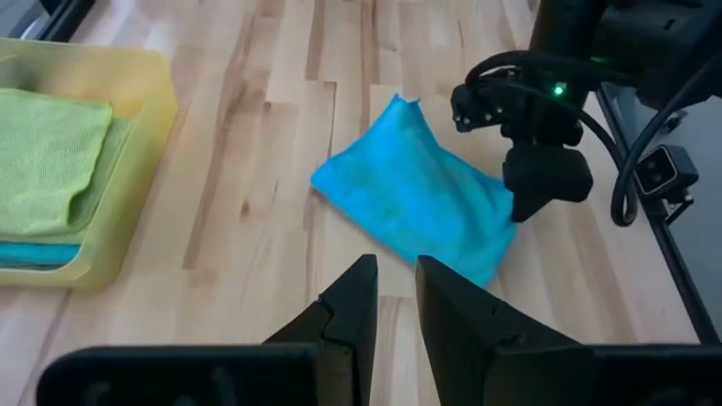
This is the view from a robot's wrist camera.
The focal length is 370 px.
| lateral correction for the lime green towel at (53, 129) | 30.2 centimetres to the left. |
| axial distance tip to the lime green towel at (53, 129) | 24.5 centimetres. |
